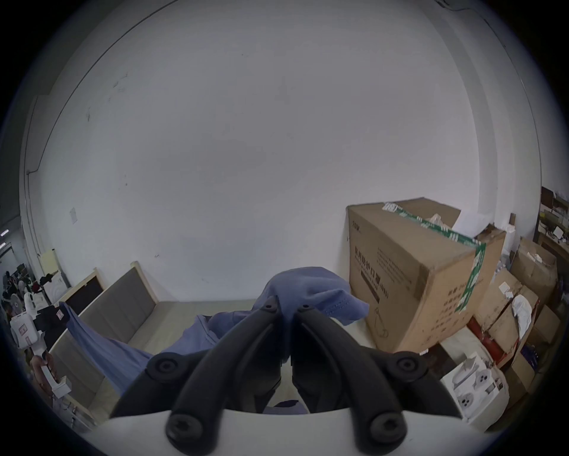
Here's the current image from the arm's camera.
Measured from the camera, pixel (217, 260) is 95 centimetres away.
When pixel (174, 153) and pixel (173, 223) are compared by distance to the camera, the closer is pixel (174, 153).
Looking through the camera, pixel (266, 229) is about 89 centimetres away.
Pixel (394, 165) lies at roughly 77 centimetres from the camera.
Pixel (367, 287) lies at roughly 69 centimetres from the camera.
